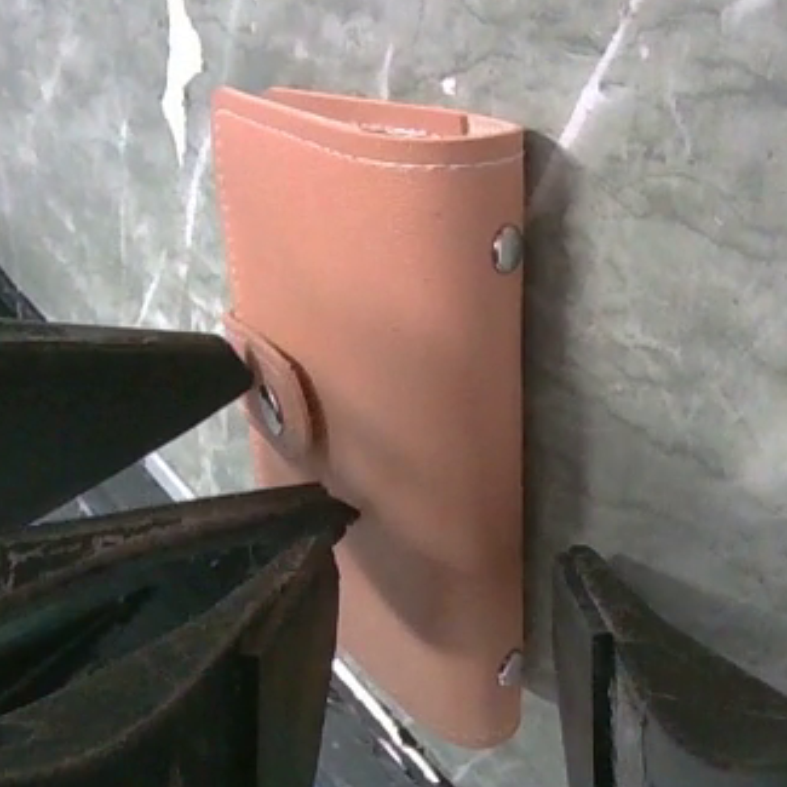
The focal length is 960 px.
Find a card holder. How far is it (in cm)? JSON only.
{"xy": [369, 211], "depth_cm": 13.3}
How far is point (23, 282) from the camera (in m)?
0.356
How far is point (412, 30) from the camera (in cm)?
14.6
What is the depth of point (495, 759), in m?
0.197
